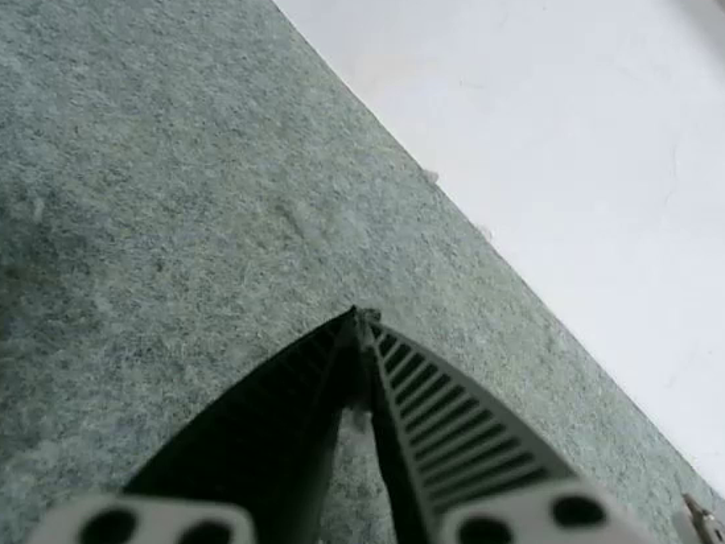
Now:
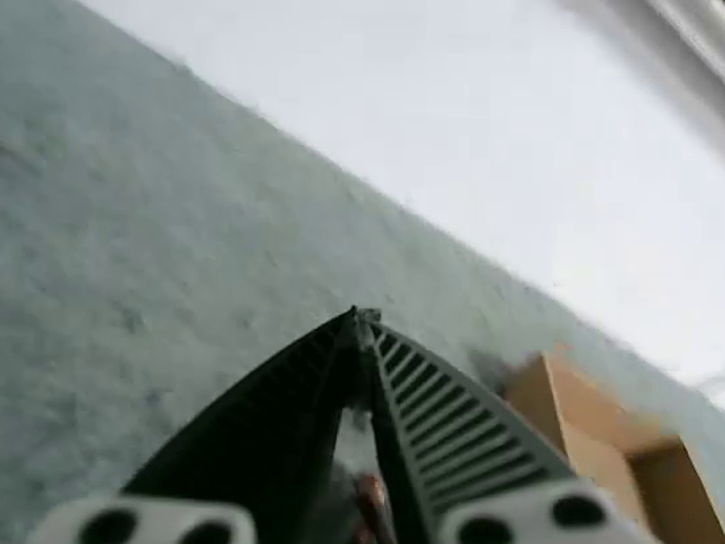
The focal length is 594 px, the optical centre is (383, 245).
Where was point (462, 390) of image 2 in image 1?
on the gripper
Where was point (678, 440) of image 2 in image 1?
out of view
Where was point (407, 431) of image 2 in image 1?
on the gripper
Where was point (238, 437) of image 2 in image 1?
on the gripper
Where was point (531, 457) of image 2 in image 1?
on the gripper
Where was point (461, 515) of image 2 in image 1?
on the gripper
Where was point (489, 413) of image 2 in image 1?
on the gripper
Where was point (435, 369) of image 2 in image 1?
on the gripper
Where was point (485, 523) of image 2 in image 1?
on the gripper
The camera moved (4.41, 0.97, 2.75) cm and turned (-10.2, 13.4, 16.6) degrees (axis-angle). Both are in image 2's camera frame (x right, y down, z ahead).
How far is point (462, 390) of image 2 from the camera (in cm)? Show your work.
Match in image 1: it moves with the camera, so can't triangulate
Depth by eye ~ 10.6 cm
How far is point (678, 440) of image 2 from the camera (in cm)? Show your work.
Match in image 1: out of view, so can't triangulate
Depth by eye ~ 43.7 cm
